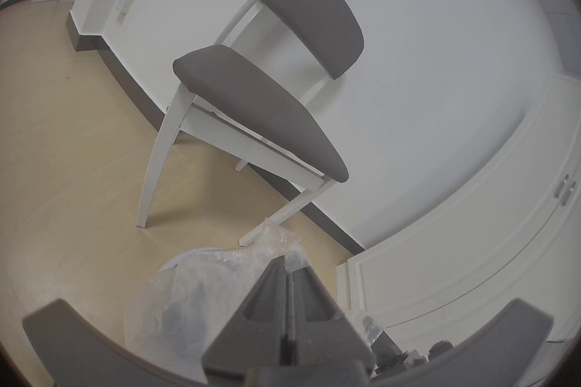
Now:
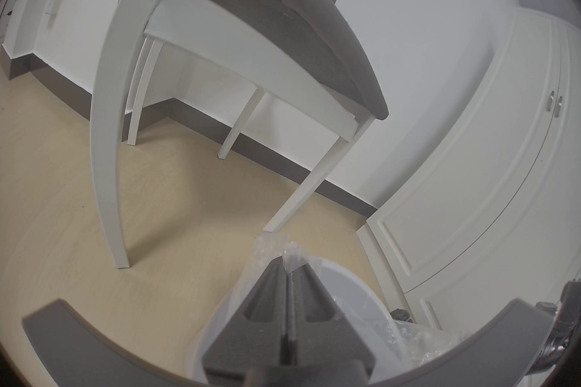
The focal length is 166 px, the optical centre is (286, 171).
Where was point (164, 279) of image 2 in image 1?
[163, 243]
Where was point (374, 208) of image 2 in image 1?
[362, 249]
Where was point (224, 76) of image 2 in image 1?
hidden
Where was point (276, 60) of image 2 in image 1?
[245, 144]
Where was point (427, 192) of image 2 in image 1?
[407, 250]
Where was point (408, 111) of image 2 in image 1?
[416, 168]
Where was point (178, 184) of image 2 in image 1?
[196, 182]
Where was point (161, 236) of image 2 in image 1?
[172, 215]
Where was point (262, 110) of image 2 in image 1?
hidden
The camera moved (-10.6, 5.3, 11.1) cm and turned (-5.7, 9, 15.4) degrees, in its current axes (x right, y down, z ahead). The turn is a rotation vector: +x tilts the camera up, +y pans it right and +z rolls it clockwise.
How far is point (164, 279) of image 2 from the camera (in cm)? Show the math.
In image 1: (163, 243)
Lens distortion: too large to triangulate
Depth ≈ 22.6 cm
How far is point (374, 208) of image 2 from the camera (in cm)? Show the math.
In image 1: (362, 249)
Lens distortion: too large to triangulate
Depth ≈ 106.3 cm
